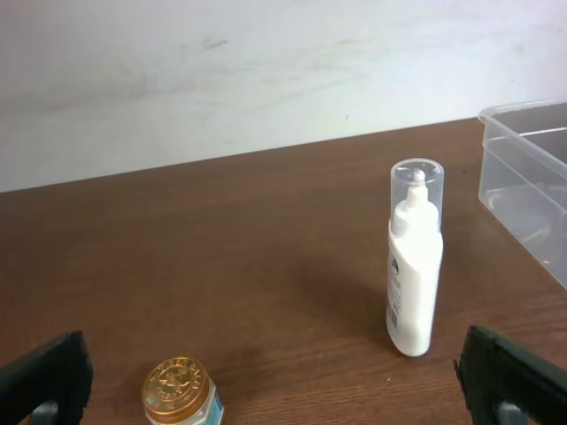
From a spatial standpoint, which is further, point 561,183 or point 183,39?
point 183,39

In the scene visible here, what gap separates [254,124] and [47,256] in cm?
34.1

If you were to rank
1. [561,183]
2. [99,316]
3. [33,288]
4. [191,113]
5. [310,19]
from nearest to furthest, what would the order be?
1. [561,183]
2. [99,316]
3. [33,288]
4. [310,19]
5. [191,113]

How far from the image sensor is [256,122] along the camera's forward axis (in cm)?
60.5

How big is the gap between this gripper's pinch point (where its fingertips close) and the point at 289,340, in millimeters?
219

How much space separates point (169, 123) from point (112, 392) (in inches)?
16.41

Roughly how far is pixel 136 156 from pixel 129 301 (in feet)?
1.054

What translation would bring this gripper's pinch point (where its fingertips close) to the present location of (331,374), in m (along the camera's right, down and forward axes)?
(0.036, 0.082, 0.178)

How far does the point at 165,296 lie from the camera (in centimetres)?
36.4

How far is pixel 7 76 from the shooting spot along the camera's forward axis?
539mm

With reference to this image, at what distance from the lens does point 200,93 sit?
1.886 feet

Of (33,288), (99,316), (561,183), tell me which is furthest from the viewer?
(33,288)

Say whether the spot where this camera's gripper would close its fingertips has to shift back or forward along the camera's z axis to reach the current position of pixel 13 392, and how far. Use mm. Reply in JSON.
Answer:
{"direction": "back", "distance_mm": 28}

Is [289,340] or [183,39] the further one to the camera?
[183,39]

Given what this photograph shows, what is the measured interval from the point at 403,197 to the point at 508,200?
198mm

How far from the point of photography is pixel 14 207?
0.571 m

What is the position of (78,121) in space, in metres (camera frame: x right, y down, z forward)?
(-0.314, -0.140, 0.579)

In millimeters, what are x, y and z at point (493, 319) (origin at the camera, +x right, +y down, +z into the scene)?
(162, 83, 296)

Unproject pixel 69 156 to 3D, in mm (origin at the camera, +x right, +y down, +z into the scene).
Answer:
(-344, -90, 606)

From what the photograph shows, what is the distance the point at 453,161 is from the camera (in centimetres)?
51.6

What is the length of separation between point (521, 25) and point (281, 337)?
572 millimetres

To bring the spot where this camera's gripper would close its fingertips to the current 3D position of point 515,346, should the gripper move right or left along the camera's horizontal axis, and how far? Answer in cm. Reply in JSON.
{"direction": "right", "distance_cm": 5.1}

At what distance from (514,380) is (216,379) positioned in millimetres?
244

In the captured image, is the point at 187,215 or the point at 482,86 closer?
the point at 187,215

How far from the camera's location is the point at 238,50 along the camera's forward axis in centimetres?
54.7

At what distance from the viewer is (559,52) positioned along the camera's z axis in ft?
1.926

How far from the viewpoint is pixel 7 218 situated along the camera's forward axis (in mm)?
544
